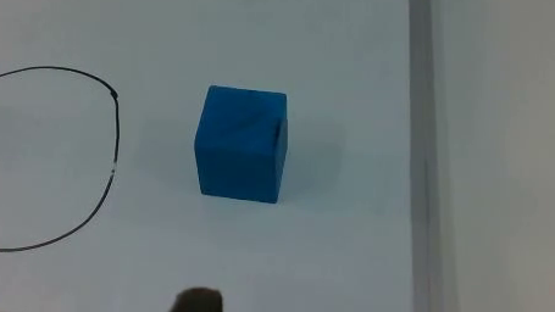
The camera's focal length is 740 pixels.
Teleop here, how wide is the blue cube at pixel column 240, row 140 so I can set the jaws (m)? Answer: 0.056 meters
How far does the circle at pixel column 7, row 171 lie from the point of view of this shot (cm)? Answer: 49.4 centimeters
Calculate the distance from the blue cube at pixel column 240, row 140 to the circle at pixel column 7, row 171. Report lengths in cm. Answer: 16.9 centimeters
